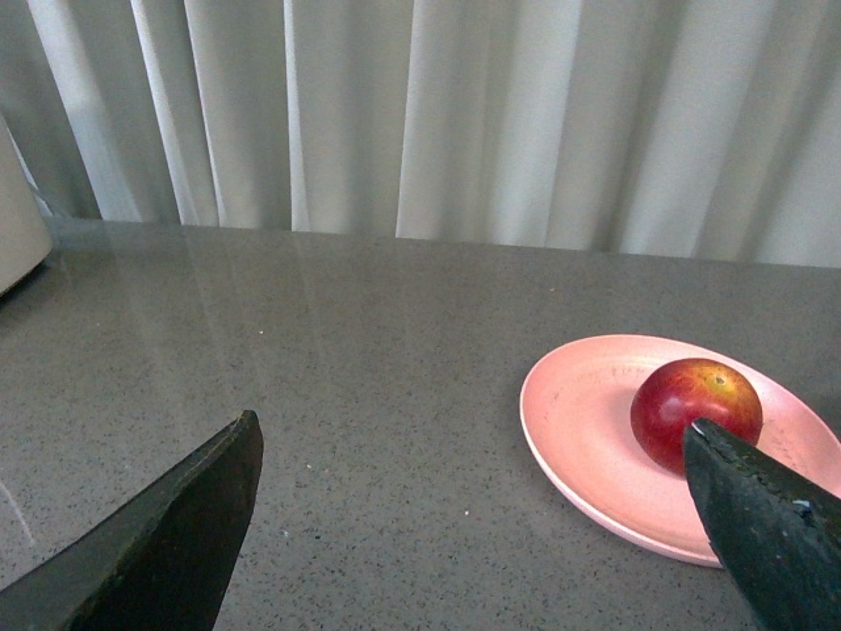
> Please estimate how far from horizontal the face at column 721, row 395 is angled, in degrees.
24
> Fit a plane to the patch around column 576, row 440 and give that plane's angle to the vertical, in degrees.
89
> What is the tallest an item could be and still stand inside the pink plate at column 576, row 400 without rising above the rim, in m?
0.022
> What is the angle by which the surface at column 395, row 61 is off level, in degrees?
89
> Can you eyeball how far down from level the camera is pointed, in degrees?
31
